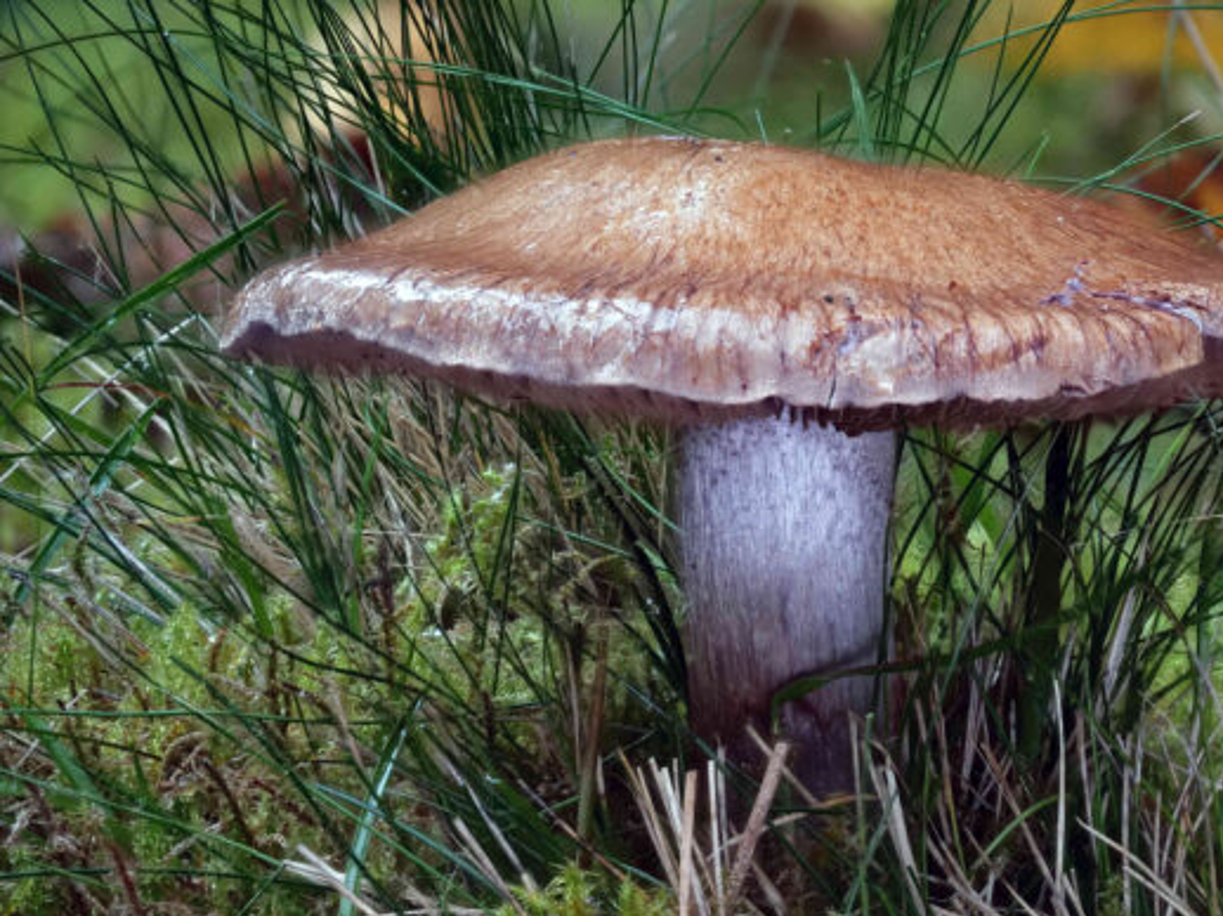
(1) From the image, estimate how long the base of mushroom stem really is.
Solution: 45 millimeters
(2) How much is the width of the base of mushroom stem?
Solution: 24 millimeters
